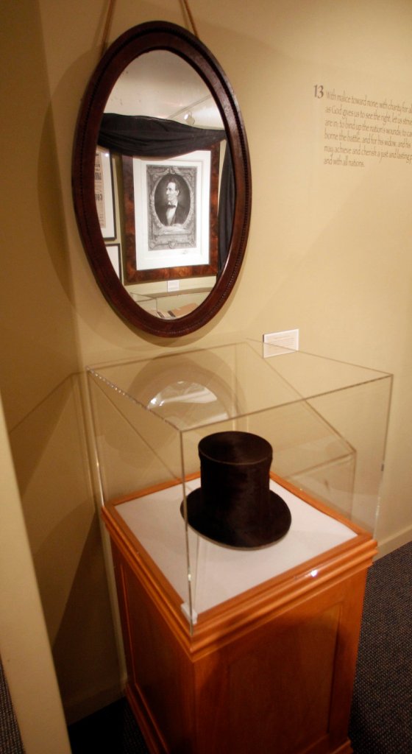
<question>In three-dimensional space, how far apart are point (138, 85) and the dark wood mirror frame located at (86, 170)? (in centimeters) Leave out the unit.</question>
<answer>24.6</answer>
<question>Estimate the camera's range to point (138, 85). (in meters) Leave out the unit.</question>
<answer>1.207</answer>
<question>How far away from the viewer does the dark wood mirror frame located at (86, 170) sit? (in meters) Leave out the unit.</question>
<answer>1.183</answer>
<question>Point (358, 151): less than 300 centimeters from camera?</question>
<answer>yes</answer>
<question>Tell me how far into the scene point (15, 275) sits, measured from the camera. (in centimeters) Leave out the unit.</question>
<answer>119.0</answer>
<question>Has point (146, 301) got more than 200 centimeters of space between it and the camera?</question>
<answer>no</answer>
